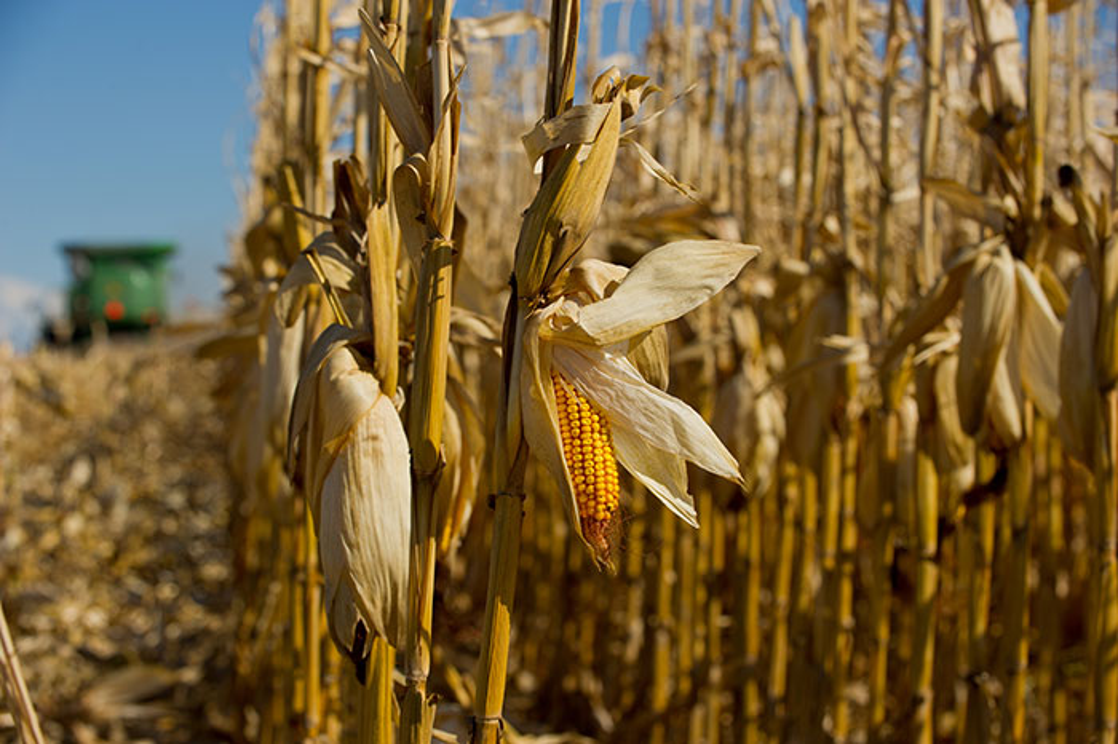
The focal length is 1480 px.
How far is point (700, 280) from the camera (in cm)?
114.9
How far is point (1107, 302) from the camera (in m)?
1.647
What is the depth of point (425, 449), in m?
1.149
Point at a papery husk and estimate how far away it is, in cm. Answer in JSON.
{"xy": [356, 494], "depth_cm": 114.5}
